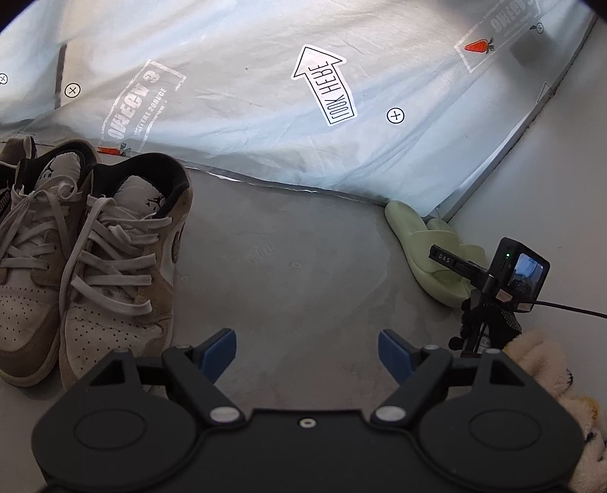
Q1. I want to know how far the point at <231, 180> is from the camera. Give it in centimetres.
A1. approximately 40.5 cm

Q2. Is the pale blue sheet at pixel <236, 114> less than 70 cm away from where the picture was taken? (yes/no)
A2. yes

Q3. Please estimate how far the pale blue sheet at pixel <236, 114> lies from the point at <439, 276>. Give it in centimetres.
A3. approximately 40.1 cm

